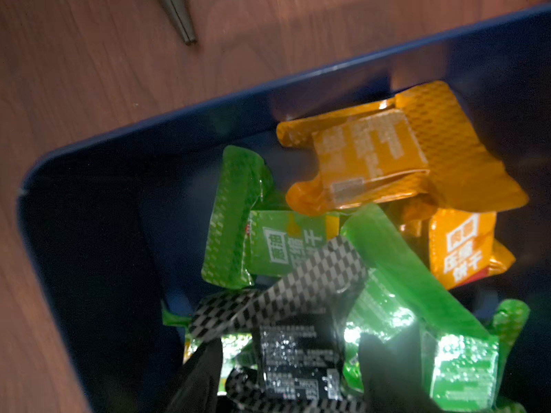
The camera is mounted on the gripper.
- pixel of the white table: White table not visible.
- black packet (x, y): <299, 372>
